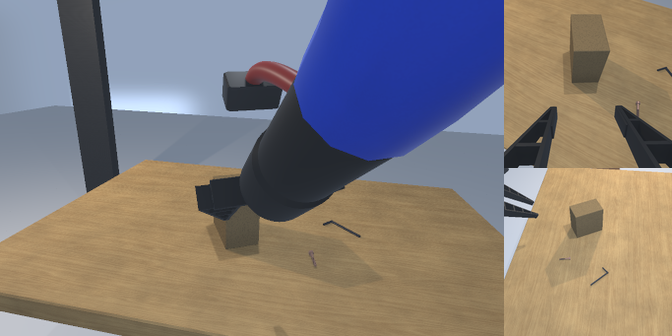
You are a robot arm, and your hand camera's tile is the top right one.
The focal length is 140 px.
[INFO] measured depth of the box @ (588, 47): 20.7cm
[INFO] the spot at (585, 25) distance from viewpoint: 23.2cm
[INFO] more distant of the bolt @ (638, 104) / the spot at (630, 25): The spot at (630, 25)
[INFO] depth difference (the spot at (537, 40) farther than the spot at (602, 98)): 5.6cm
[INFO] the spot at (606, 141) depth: 22.9cm
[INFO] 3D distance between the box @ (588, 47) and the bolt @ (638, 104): 14.0cm
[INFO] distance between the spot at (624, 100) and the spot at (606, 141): 8.6cm
